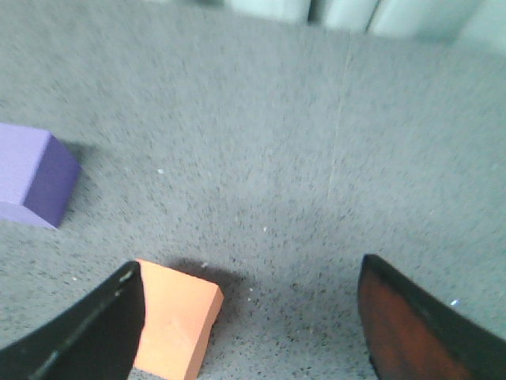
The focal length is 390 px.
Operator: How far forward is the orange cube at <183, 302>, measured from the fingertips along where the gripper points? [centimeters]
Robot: 10.9 cm along the approach axis.
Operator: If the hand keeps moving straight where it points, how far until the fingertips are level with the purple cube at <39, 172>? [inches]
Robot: 6.8 in along the approach axis.
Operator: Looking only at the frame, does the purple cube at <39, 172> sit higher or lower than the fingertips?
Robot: The purple cube at <39, 172> is higher in the frame.
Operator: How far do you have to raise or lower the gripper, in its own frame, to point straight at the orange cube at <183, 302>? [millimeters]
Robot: The gripper's vertical error to the orange cube at <183, 302>, expressed in its own frame, is 90 mm down.
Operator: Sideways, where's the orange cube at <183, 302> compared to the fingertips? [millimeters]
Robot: 46 mm to the left to line up with the orange cube at <183, 302>.
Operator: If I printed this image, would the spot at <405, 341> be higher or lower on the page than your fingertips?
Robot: In the image, the spot at <405, 341> appears lower than the fingertips.
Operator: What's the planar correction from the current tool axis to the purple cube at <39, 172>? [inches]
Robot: The in-plane displacement from the gripper axis to the purple cube at <39, 172> amounts to 6.2 in to the left and 0.9 in down.
